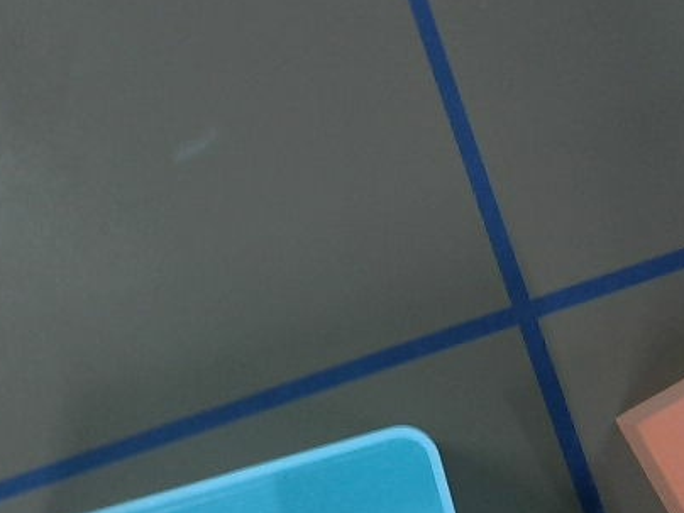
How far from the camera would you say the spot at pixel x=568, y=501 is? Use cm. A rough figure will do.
39 cm

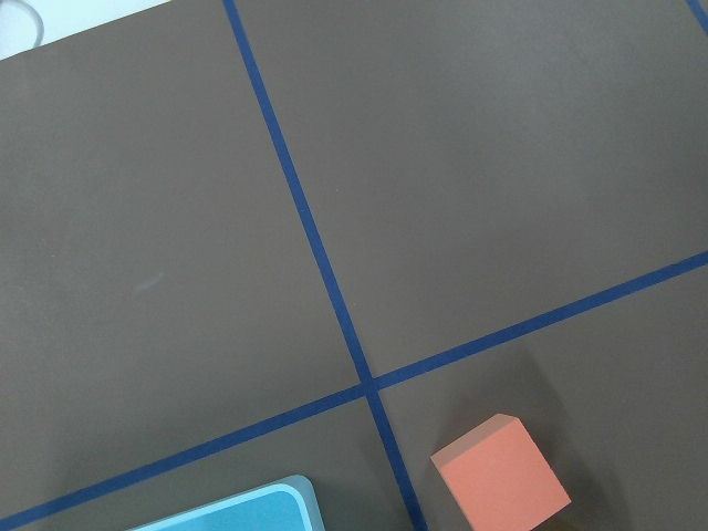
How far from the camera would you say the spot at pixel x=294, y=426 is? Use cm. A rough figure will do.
41 cm

